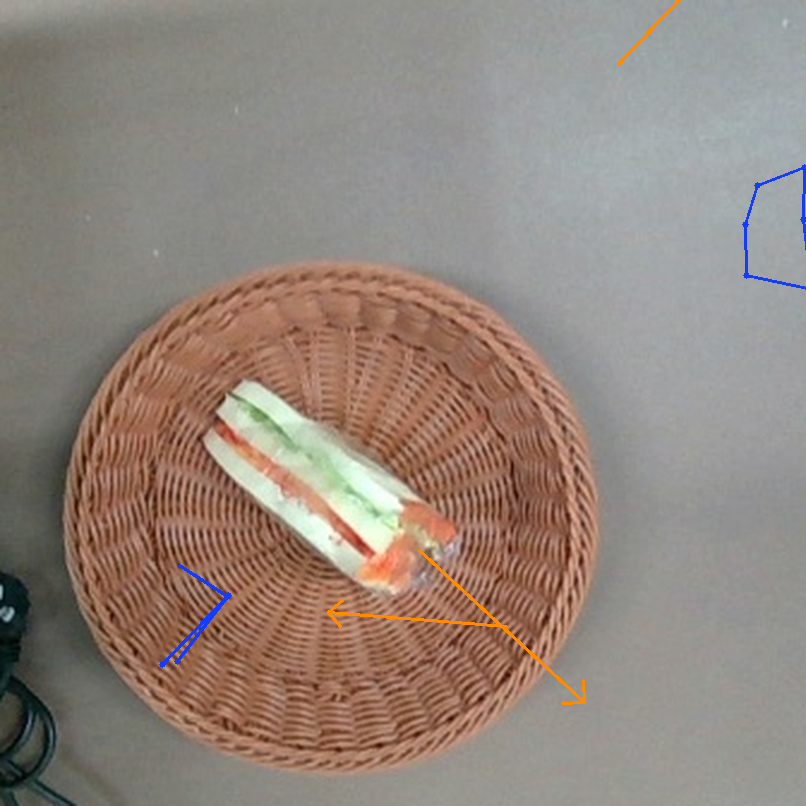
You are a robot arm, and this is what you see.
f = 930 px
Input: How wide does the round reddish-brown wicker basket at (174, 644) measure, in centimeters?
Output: 29.6 centimetres
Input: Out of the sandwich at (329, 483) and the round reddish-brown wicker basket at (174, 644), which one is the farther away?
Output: the round reddish-brown wicker basket
